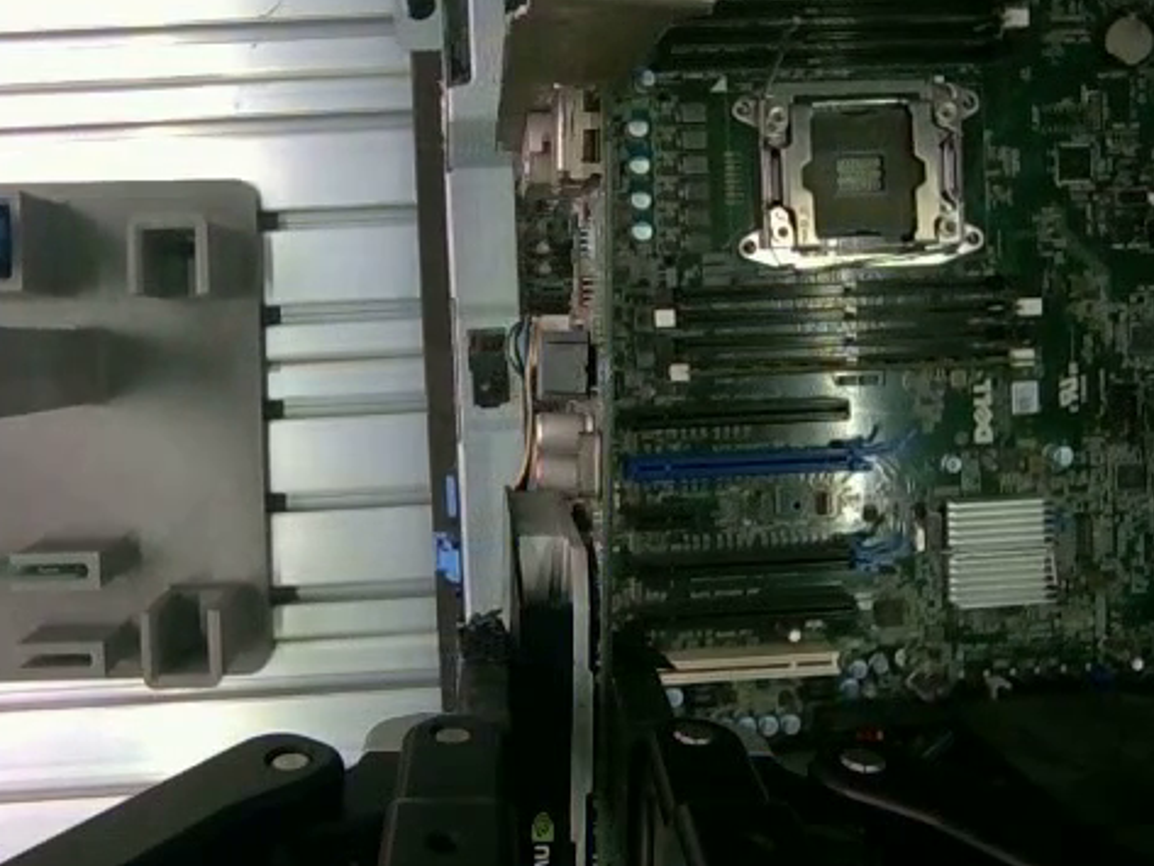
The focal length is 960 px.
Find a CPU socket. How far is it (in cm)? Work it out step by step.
Position in the image: (864, 154)
Edge pixels: (762, 178), (960, 170)
Apparent size = sqrt((960 - 762)^2 + (178 - 170)^2) = 198 px
Physical size: about 8.1 cm
Depth = focal length * physical size / apparent size = 960 * 8.1 / 198 = 39.3 cm
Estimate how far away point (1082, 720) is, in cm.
35.5
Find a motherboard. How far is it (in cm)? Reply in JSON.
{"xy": [891, 320], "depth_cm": 39.2}
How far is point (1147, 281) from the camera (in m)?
0.397
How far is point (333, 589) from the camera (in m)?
0.413
